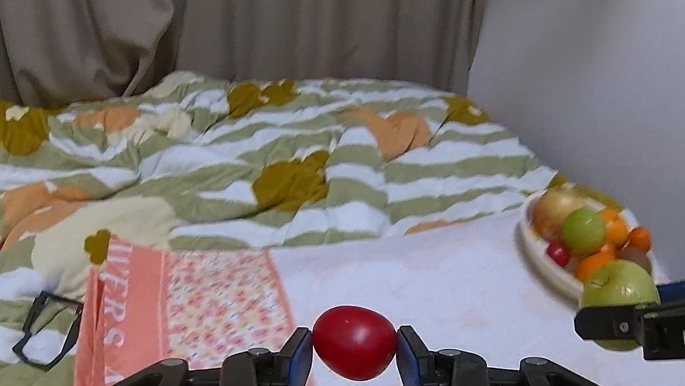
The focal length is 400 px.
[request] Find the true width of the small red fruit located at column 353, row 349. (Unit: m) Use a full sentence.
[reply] The width across the small red fruit located at column 353, row 349 works out to 0.033 metres.
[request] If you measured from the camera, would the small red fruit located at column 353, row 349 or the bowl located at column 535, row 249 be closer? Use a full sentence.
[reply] Of the small red fruit located at column 353, row 349 and the bowl located at column 535, row 249, the camera is closer to the small red fruit.
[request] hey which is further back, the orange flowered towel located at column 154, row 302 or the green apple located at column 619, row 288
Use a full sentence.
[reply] As for the orange flowered towel located at column 154, row 302 and the green apple located at column 619, row 288, the farther away is the orange flowered towel.
